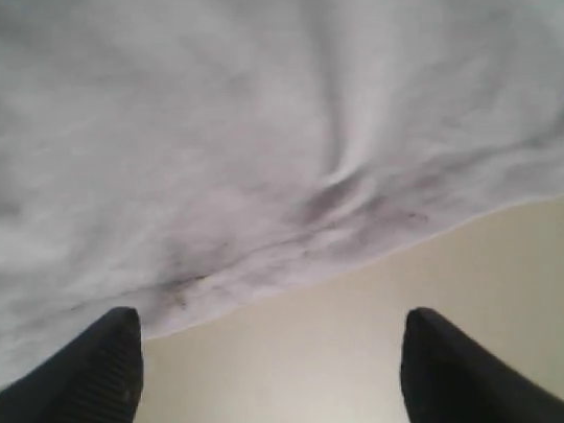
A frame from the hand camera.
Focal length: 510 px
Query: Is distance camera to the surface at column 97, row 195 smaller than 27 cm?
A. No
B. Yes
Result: B
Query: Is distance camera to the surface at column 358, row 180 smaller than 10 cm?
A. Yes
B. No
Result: B
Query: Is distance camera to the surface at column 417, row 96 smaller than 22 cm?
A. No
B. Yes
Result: B
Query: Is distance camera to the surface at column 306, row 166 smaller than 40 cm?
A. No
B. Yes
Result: B
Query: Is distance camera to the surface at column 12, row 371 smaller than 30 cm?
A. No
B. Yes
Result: B
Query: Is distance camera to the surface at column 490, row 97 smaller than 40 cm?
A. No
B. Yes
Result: B
